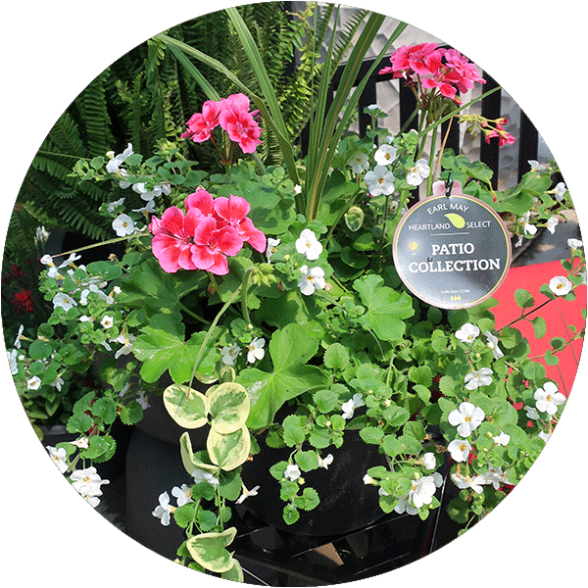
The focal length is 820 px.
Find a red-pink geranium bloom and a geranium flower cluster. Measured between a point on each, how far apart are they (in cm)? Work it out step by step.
Red-pink geranium bloom: at (174, 238), depth: about 57.7 cm
Geranium flower cluster: at (204, 233), depth: about 56.9 cm
Offset across the image: about 2.2 cm
Depth offset = 57.7 - 56.9 = 0.8 cm
Distance = sqrt(offset across the image^2 + depth offset^2) = sqrt(2.2^2 + 0.8^2) = 2.3 cm
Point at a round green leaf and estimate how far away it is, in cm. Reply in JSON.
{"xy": [213, 550], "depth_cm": 56.5}
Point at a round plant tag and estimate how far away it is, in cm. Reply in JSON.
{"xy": [452, 249], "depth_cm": 61.9}
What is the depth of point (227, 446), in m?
0.569
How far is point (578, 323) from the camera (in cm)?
63.9
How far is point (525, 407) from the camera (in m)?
0.610
